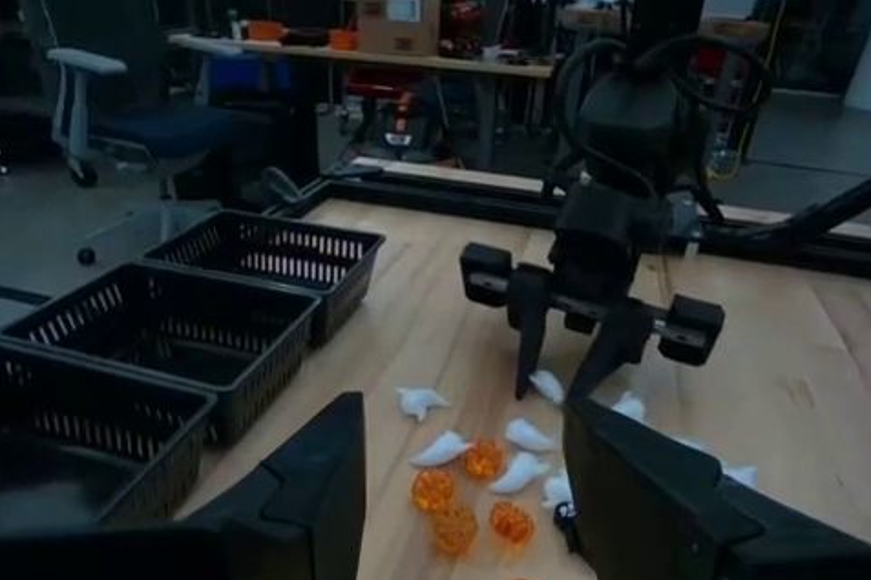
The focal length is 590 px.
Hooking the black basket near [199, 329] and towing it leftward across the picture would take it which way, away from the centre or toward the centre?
Away from the centre.

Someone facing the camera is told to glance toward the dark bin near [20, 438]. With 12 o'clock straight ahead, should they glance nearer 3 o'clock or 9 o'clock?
3 o'clock.

